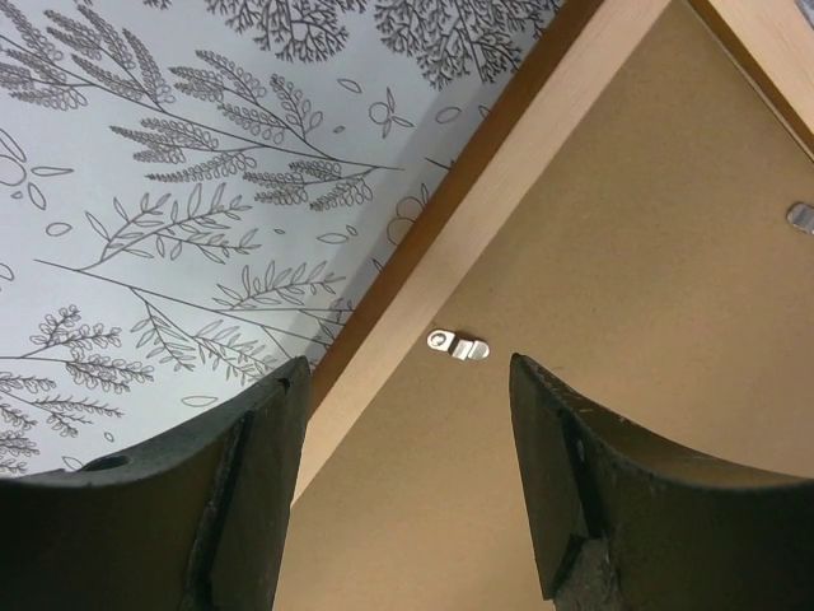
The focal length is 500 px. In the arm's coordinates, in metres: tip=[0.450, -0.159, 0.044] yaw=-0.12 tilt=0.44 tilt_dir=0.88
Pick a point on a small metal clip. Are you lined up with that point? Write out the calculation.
Small metal clip: pixel (464, 349)
Spot straight below the gripper: (400, 354)
Offset right in the picture ≈ 0.025 m
Offset up in the picture ≈ -0.008 m
Picture right, in the arm's axes = (cos(yaw), sin(yaw)) = (cos(-0.12), sin(-0.12)) = (0.993, -0.120)
Picture up, in the arm's axes = (-sin(yaw), cos(yaw)) = (0.120, 0.993)
Move = offset right * picture right + offset up * picture up = 0.025 * (0.993, -0.120) + (-0.008) * (0.120, 0.993) = (0.024, -0.011) m
Goal = tip + move = (0.450, -0.159) + (0.024, -0.011) = (0.474, -0.170) m
Distance to move = sqrt(0.024^2 + (-0.011)^2) = 0.026 m
Lined up (within 0.02 m)? 0.026 >= 0.02, so no
